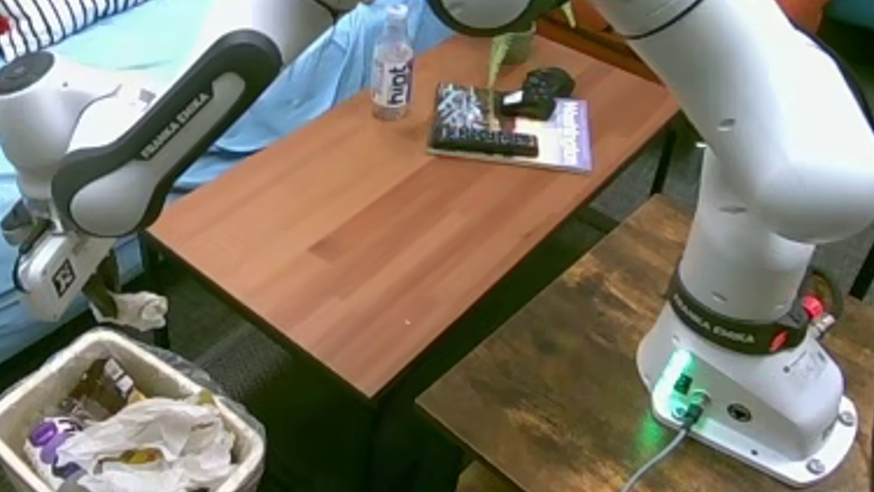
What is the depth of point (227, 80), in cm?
77.8
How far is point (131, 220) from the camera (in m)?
0.829
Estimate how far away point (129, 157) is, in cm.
80.2
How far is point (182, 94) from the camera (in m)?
0.780
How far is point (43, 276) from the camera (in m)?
0.927
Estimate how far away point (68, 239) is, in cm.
95.8
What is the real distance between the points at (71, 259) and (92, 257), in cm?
3.4
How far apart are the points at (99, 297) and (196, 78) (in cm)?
38.9
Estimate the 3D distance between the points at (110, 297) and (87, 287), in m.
0.033
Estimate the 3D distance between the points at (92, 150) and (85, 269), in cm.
22.6
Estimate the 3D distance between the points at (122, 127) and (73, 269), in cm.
21.3
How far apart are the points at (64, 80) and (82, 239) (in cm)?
19.9
